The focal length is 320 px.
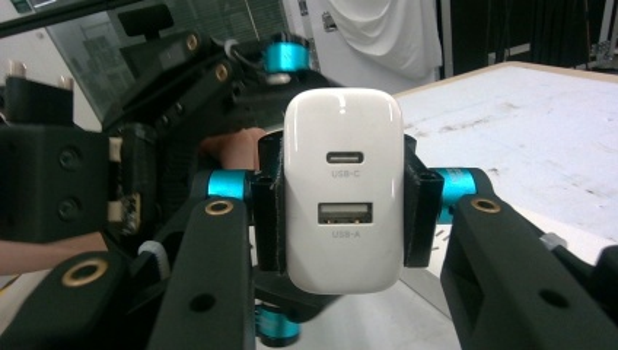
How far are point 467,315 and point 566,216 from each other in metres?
0.231

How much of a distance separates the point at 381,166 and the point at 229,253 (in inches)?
1.99

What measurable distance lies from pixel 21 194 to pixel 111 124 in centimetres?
5.1

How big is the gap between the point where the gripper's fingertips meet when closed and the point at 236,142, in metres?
0.071

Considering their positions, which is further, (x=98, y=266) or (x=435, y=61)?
(x=435, y=61)

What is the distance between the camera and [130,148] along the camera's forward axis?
0.457 feet

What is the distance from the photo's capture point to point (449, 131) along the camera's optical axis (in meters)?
0.410

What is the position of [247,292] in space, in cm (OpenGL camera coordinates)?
(-1.1, -2.0, -5.4)

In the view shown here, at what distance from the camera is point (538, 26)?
1119 millimetres

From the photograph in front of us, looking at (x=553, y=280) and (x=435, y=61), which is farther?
(x=435, y=61)

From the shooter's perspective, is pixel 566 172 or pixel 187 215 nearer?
pixel 187 215

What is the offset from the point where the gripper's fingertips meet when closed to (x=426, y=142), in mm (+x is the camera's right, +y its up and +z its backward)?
(142, 51, -290)

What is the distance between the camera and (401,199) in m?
0.094

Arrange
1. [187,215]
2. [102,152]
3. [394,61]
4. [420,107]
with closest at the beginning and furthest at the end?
1. [187,215]
2. [102,152]
3. [420,107]
4. [394,61]

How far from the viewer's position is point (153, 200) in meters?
0.142

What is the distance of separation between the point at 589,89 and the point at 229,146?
0.489 meters

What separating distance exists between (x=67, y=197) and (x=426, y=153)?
34.6 cm

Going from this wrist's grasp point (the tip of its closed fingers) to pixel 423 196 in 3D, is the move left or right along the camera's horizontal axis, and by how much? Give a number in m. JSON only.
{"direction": "right", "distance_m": 0.022}

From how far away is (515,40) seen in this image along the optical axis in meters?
1.118

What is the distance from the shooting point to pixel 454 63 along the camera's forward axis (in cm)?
169.7

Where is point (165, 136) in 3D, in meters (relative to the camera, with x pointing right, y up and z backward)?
(-0.062, 0.017, -0.137)

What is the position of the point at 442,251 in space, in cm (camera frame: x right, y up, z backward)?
(8.5, -4.8, -19.9)

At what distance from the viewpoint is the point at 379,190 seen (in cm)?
9.3

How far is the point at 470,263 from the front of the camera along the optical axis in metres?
0.072

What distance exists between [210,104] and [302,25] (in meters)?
1.637

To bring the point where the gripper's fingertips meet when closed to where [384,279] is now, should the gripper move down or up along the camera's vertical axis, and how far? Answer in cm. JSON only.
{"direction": "down", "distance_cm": 2.2}

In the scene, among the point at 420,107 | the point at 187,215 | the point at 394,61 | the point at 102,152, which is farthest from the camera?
the point at 394,61
